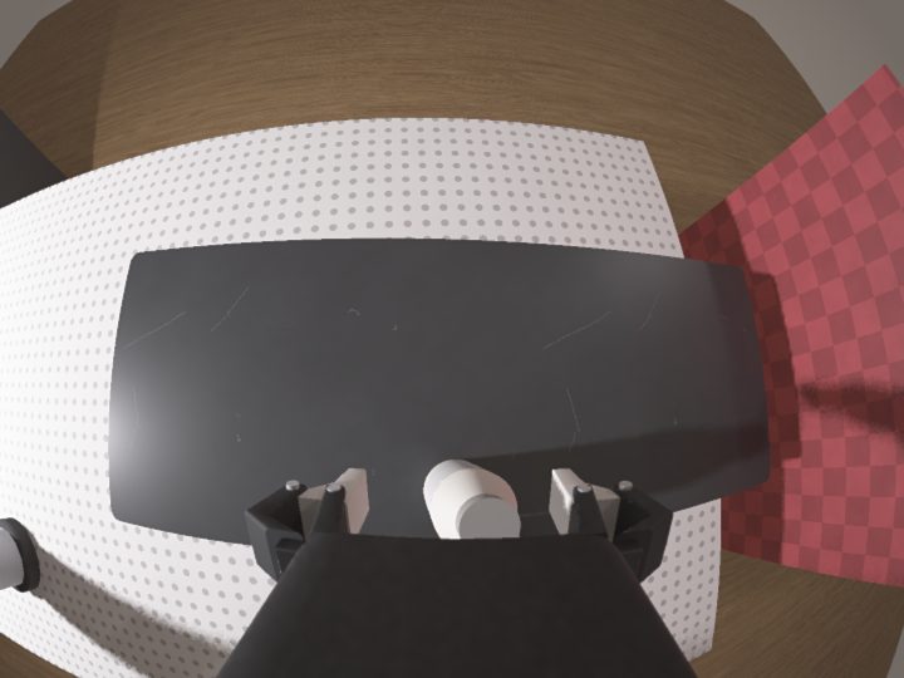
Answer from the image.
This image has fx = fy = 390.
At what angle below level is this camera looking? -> 75 deg
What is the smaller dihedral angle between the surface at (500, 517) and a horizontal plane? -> 0 deg
